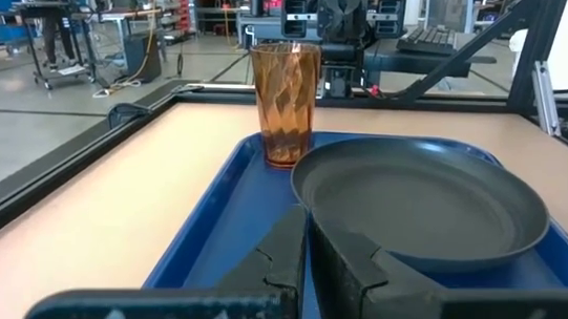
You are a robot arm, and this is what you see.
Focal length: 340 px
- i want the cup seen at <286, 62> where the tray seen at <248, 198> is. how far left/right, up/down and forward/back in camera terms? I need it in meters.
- 0.046 m left; 0.165 m down; 0.005 m forward
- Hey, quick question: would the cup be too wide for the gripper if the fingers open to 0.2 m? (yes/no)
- no
